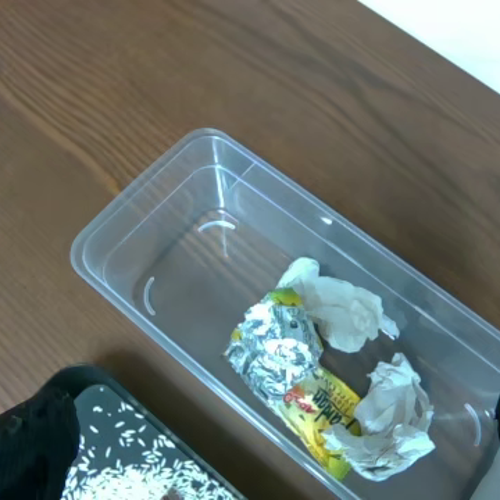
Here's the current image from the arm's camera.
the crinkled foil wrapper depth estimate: 31.5 cm
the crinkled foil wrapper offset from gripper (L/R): 0.7 cm left
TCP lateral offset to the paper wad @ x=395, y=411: 7.8 cm right
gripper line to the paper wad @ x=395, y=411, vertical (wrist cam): 16.9 cm down
